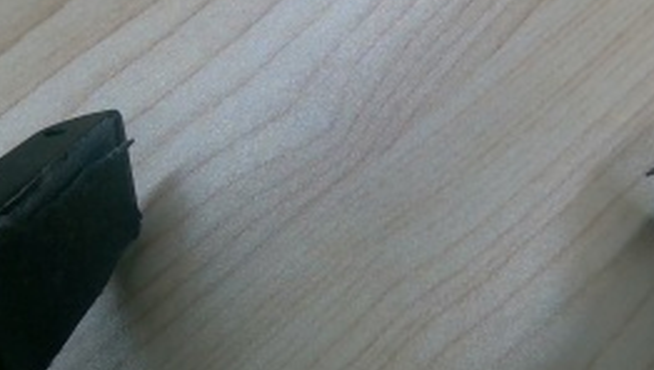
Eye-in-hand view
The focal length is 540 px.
How far off is point x=320, y=91 from whoever took this picture?
(1) 22.4 cm (2) 47.7 cm (3) 5.0 cm (4) 10.6 cm
(4) 10.6 cm
depth from camera for point x=143, y=126
(1) 10.5 cm (2) 5.8 cm
(1) 10.5 cm
Report the depth value at point x=253, y=136.
(1) 20.7 cm (2) 10.3 cm (3) 5.1 cm (4) 2.6 cm
(2) 10.3 cm
What's the distance from my viewpoint to point x=360, y=368?
(1) 37.7 cm (2) 4.3 cm (3) 18.3 cm (4) 8.9 cm
(4) 8.9 cm
How much distance lies between point x=143, y=126 and point x=360, y=368, point to point?
(1) 3.2 cm (2) 11.1 cm (3) 5.9 cm (4) 20.8 cm
(3) 5.9 cm
In this picture, how far from the camera is point x=138, y=313?
(1) 13.7 cm (2) 9.4 cm
(2) 9.4 cm
